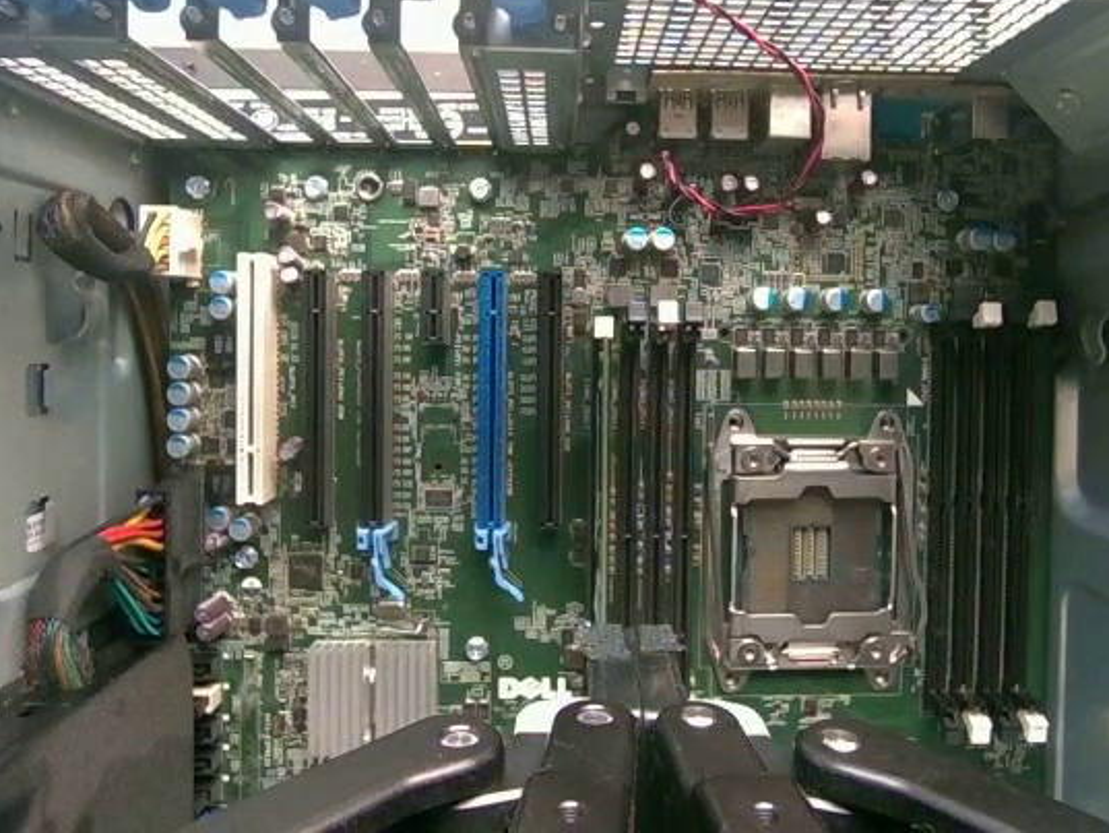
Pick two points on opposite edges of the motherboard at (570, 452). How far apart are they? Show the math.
True span ≈ 31.0 cm
Endpoints: (181, 463), (1037, 441)
Span in pixels = √((1037 − 181)² + (463 − 441)²) = 856 px
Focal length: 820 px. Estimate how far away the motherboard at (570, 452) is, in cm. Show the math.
Depth = focal length × true span / span in pixels = 820 × 31.0 / 856 = 29.7 cm
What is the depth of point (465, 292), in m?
0.292
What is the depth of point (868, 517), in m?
0.296
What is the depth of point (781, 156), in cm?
29.4
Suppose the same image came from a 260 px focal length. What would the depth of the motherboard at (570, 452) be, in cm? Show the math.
Depth = focal length × true span / span in pixels = 260 × 31.0 / 856 = 9.4 cm
